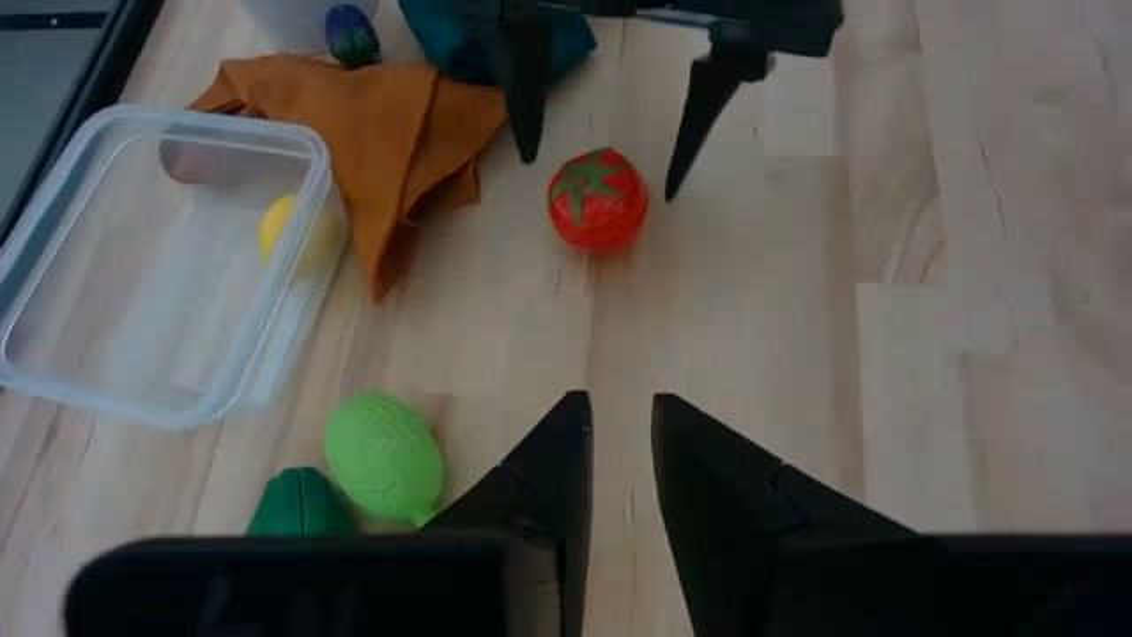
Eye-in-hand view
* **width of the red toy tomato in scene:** 5.1 cm.
